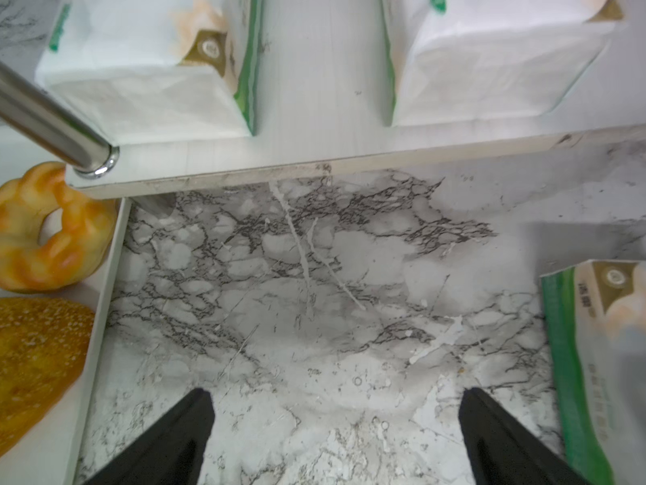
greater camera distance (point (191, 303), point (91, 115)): point (191, 303)
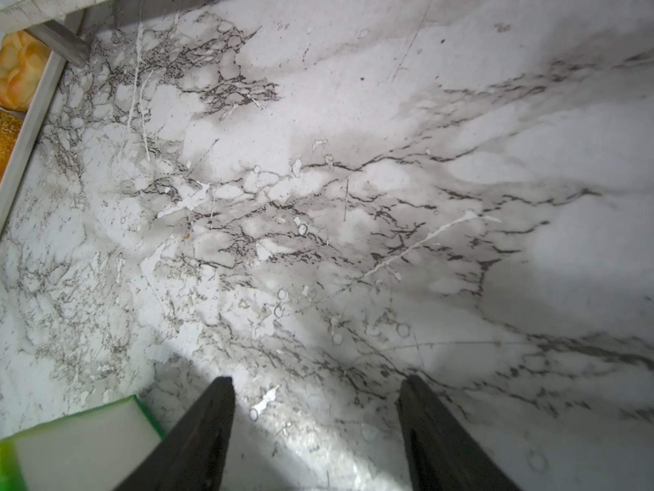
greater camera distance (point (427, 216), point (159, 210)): point (159, 210)
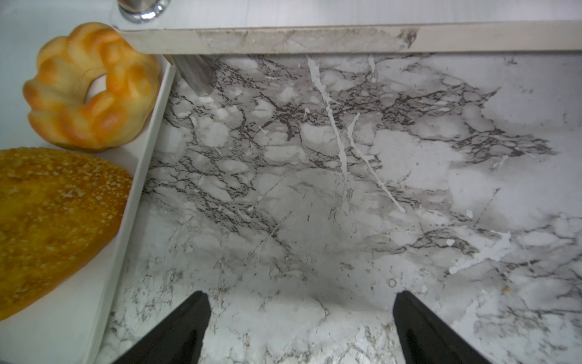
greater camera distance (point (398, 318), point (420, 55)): point (420, 55)
